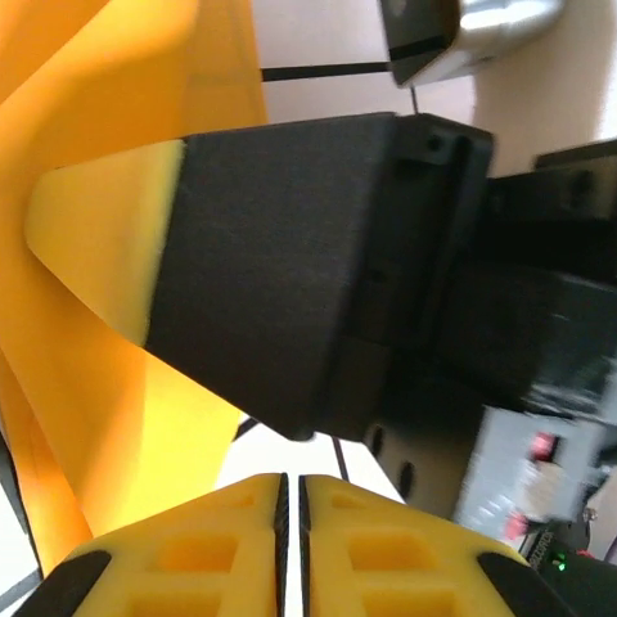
> Estimate the left/right move needed to align the gripper with the paper at pixel (71,102).
Options: 4.9 cm to the right | 4.9 cm to the left
4.9 cm to the left
> The paper at pixel (71,102) — how far ahead of the fingertips along the approach axis?
Options: 5.1 cm | 8.0 cm | 3.2 cm | 2.0 cm
5.1 cm
